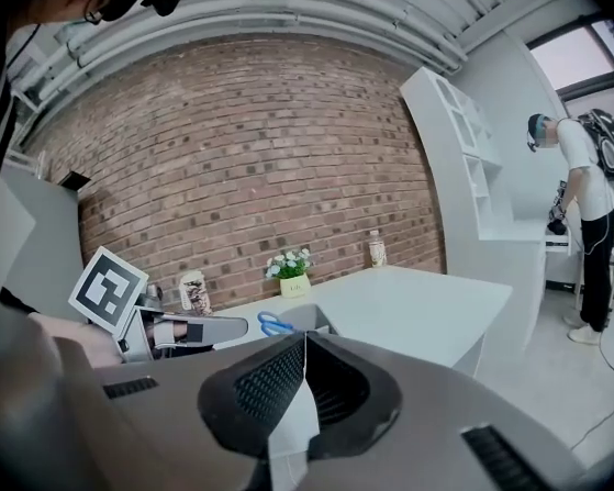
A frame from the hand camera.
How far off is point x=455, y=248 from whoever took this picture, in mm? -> 858
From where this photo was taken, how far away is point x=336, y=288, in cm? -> 63.7
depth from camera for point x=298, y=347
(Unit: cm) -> 9.3
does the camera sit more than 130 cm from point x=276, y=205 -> nope
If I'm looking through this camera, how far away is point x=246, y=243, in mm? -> 697
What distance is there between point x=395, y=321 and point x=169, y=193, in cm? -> 95.6
